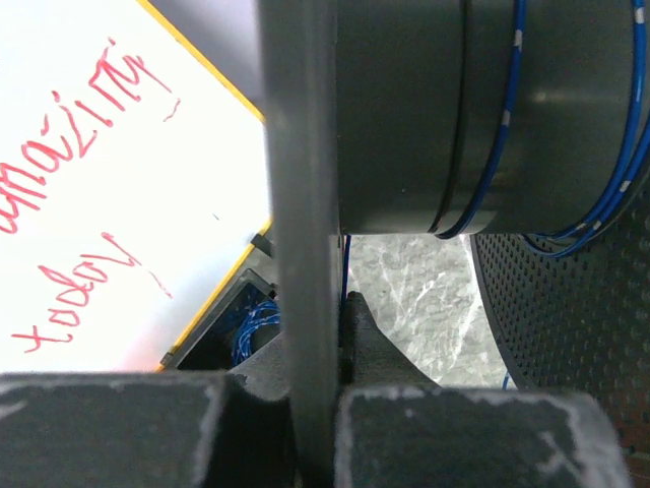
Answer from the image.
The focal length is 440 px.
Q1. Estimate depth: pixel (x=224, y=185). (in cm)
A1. Its depth is about 42.7 cm.

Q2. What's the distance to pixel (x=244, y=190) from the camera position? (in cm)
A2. Close to 44.1 cm.

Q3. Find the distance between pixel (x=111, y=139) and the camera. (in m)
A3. Around 0.356 m.

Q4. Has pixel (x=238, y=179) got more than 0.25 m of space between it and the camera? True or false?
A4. True.

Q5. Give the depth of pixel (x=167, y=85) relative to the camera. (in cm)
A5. About 36.4 cm from the camera.

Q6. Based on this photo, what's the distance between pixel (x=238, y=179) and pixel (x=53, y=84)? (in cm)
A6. ~16.2 cm

